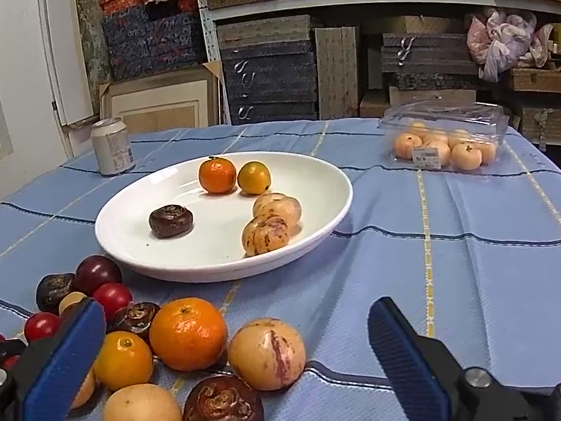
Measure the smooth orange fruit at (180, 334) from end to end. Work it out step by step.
Physical span ≈ 4.7 cm
Opposite edges: (149, 334), (227, 334)
Span in pixels = 227 - 149 = 78 px
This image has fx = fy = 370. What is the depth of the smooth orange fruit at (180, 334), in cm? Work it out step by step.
Depth = focal length × physical span / span in pixels = 370 × 4.7 / 78 = 22.3 cm
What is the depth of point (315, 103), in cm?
142.6
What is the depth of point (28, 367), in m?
0.07
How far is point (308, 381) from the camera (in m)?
0.18
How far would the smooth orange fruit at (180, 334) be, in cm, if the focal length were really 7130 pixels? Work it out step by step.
Depth = focal length × physical span / span in pixels = 7130 × 4.7 / 78 = 429.6 cm
